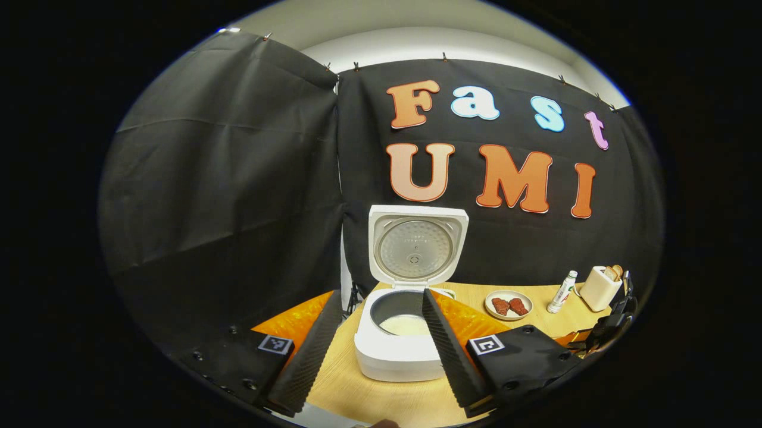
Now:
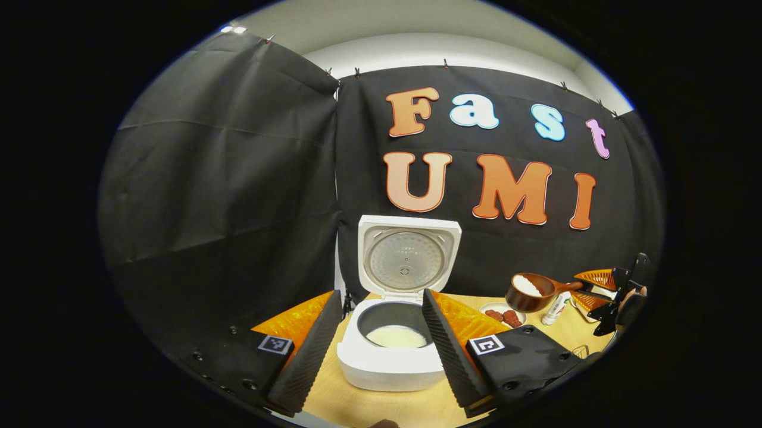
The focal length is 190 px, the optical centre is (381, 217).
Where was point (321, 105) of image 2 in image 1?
[321, 99]
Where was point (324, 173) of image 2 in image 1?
[328, 167]
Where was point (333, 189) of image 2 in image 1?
[336, 182]
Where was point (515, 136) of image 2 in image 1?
[516, 127]
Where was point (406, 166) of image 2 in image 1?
[409, 157]
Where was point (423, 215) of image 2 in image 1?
[429, 204]
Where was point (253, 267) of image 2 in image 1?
[262, 262]
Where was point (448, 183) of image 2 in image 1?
[451, 173]
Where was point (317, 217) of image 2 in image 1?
[322, 210]
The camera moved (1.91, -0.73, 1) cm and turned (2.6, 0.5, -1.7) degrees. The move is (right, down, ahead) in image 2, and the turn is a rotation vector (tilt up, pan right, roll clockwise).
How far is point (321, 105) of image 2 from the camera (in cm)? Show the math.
Same point in image 1: (321, 99)
Lens distortion: too large to triangulate
Estimated depth ≈ 86.9 cm
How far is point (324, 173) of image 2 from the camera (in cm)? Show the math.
Same point in image 1: (328, 167)
Lens distortion: too large to triangulate
Estimated depth ≈ 97.7 cm
